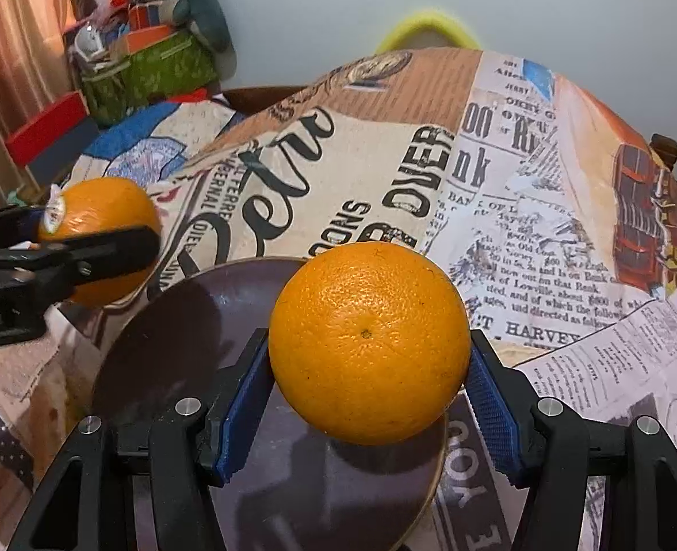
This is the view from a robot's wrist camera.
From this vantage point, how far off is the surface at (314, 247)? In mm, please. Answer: 258 millimeters
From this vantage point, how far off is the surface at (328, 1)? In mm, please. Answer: 1052 millimeters
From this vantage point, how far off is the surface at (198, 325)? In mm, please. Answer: 205 millimeters
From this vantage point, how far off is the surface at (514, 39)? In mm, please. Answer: 917 millimeters
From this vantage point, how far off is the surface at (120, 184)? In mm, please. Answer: 139 millimeters
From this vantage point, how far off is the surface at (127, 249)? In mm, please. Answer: 122 millimeters
